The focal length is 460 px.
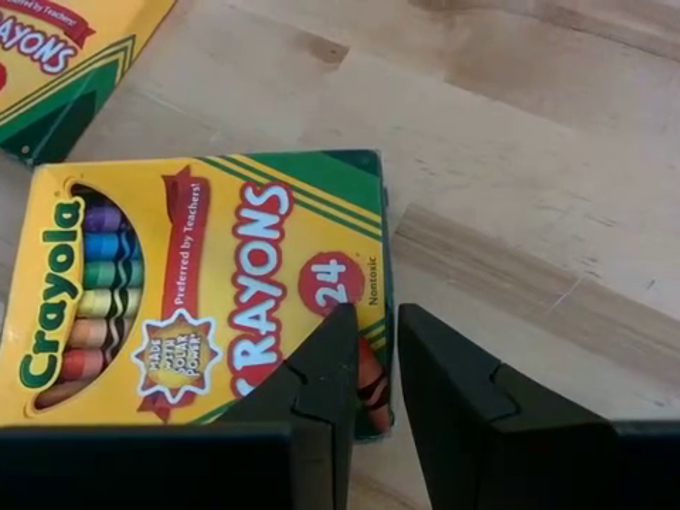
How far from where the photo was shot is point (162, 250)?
120mm

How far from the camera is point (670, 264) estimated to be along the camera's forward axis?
132mm

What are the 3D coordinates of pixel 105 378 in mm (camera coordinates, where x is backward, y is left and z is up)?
(-112, 57, -30)

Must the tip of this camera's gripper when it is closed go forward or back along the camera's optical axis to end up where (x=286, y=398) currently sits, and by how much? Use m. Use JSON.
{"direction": "back", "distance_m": 0.046}

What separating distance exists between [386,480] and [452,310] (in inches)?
1.98

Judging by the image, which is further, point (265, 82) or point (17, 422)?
point (265, 82)

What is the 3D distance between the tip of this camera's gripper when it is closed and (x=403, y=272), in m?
0.03

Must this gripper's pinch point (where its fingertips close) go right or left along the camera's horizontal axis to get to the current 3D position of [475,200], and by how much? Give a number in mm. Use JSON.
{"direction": "right", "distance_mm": 31}

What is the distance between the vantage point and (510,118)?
0.15 m

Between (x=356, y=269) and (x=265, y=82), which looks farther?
(x=265, y=82)

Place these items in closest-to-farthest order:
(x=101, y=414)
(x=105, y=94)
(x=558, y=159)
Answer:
(x=101, y=414) → (x=558, y=159) → (x=105, y=94)

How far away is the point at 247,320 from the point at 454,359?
0.181 feet

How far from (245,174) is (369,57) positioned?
0.07 m

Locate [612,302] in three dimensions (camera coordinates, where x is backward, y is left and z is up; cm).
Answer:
(-13.0, -7.8, -1.4)

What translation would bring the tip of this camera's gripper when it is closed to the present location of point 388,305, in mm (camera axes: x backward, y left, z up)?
(-8, -1, 5)

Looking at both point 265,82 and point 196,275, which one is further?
point 265,82

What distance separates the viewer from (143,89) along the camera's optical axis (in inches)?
6.57

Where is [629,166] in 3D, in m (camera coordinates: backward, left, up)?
(-0.141, -0.089, 0.027)

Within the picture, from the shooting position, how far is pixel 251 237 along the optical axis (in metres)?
0.12

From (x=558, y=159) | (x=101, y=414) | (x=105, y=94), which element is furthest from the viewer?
(x=105, y=94)

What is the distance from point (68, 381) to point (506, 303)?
118 mm

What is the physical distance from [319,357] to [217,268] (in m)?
0.05

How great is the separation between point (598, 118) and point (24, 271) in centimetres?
17.5

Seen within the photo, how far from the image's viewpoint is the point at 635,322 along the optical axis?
5.05 inches

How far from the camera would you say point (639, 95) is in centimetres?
14.6

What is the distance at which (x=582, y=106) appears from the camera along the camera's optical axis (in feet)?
0.48

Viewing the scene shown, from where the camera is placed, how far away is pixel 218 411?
108 mm
